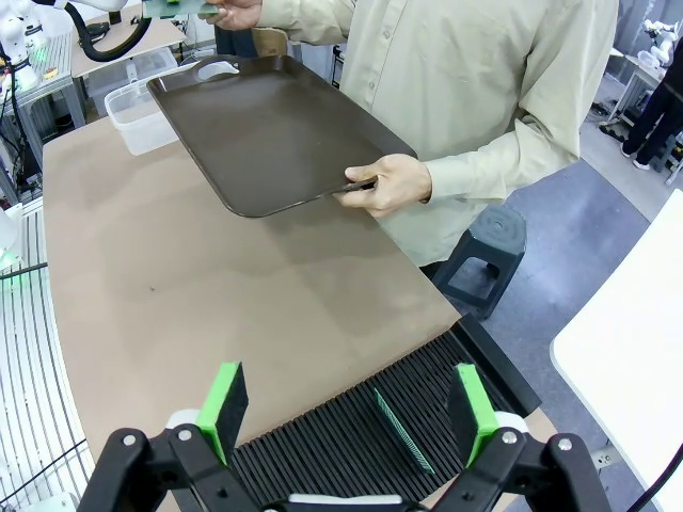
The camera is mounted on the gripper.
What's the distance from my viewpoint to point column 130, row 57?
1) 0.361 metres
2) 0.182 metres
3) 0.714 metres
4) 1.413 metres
4) 1.413 metres
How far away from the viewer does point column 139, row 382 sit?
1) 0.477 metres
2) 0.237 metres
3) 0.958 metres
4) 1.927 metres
1) 0.477 metres
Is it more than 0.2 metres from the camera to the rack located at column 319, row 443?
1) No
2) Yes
2) Yes
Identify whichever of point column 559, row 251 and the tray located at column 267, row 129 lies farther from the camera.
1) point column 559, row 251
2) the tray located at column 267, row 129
1) point column 559, row 251
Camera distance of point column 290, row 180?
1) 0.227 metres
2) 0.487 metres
2) 0.487 metres
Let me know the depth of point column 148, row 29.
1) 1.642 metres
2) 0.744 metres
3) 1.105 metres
1) 1.642 metres
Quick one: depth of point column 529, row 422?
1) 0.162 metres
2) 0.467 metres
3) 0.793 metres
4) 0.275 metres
2) 0.467 metres
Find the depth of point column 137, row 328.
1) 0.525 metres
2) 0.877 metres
1) 0.525 metres
